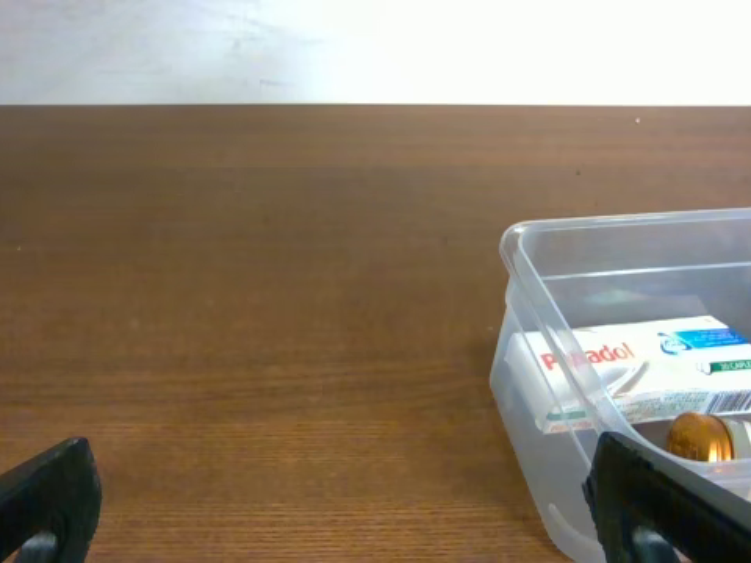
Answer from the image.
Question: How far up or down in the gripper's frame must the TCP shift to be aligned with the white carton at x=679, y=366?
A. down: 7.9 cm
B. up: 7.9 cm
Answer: A

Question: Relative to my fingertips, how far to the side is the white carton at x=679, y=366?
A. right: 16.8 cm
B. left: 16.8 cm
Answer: A

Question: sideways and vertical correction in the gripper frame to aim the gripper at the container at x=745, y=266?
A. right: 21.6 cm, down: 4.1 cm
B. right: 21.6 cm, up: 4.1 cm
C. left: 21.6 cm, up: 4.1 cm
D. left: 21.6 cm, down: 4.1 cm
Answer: A

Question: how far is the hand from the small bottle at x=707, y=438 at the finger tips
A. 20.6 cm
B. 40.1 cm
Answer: A

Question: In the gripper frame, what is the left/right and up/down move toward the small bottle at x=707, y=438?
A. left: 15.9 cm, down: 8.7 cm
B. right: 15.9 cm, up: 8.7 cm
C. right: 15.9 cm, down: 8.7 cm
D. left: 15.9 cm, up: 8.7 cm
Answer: C

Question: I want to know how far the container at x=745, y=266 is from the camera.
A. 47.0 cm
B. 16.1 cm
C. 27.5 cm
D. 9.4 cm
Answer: C

